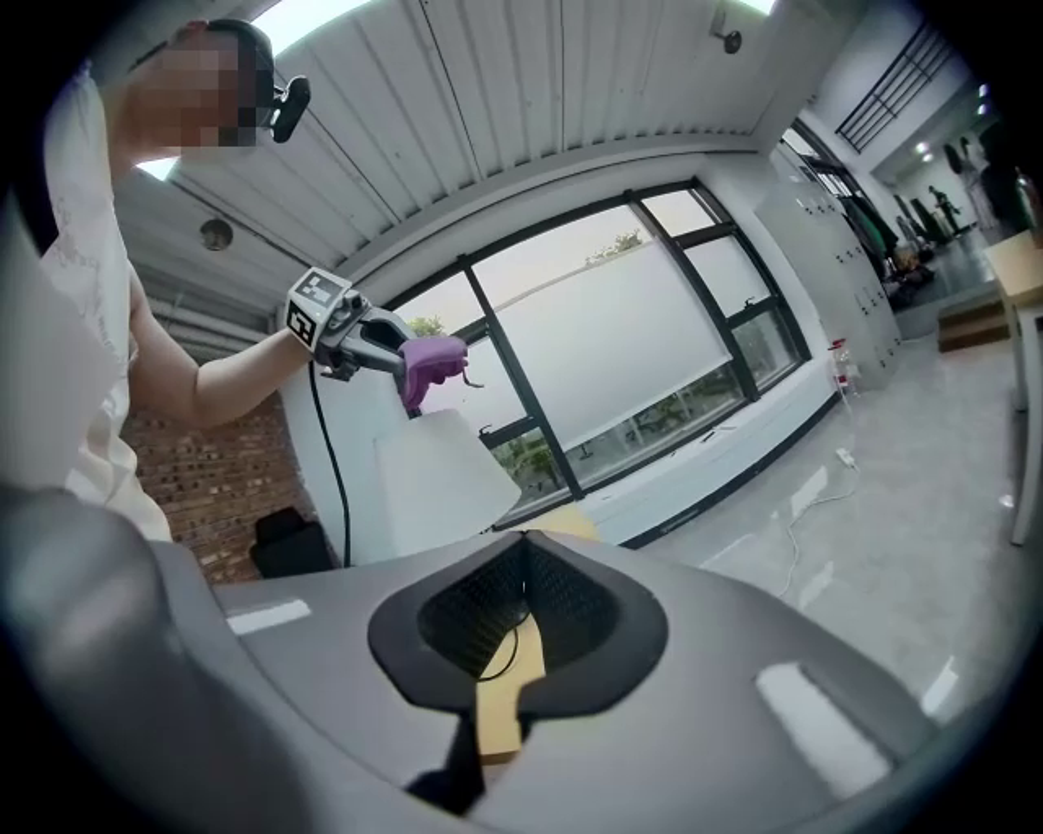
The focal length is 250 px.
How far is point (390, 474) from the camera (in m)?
0.311
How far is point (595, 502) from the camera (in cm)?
153.4
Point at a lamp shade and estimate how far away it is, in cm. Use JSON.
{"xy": [435, 471], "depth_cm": 30.9}
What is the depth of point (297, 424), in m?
1.729
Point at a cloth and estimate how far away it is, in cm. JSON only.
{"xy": [426, 362], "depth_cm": 29.1}
